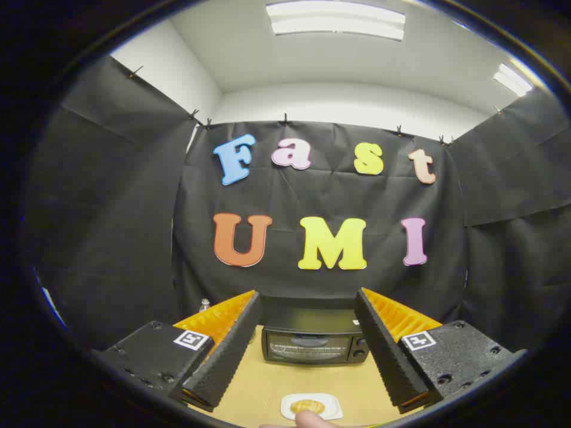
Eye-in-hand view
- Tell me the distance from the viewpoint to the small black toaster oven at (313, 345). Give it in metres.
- That's 0.422m.
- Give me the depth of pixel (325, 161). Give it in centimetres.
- 106.5cm or so.
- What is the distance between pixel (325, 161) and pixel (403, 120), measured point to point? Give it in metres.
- Best guess: 1.271m.
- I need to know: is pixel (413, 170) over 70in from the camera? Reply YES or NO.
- NO
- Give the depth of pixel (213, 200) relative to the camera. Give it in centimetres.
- Depth: 101.2cm.
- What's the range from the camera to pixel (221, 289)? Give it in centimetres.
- 86.9cm from the camera.
